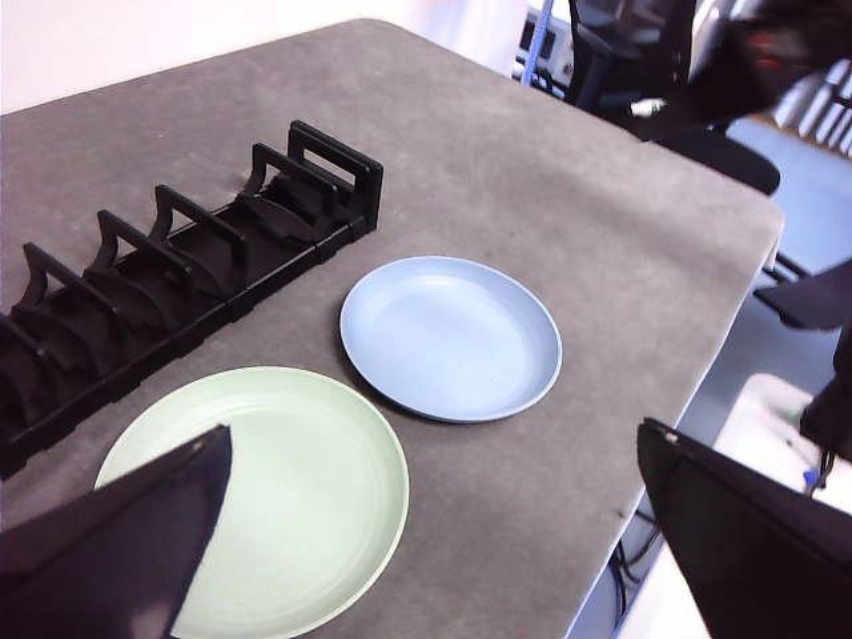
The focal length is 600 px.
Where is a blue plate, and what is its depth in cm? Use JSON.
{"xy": [445, 333], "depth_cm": 56.5}
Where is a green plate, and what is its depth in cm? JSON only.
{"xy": [312, 518], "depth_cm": 41.5}
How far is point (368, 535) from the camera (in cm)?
8.5
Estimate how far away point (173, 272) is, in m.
0.47
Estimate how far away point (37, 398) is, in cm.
41.5
